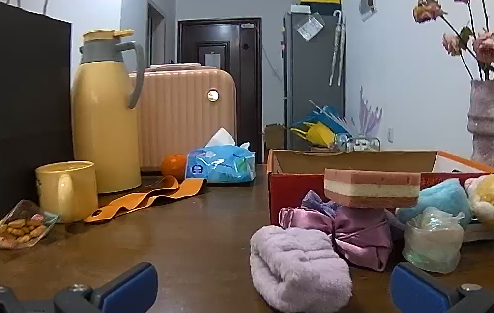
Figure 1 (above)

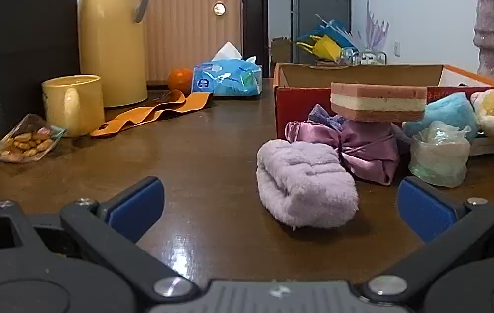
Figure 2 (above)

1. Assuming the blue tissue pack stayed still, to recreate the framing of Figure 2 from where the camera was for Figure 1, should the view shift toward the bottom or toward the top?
Toward the bottom
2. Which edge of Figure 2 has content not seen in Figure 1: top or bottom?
Bottom
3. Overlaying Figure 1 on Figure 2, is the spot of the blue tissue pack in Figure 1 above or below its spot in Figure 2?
Below
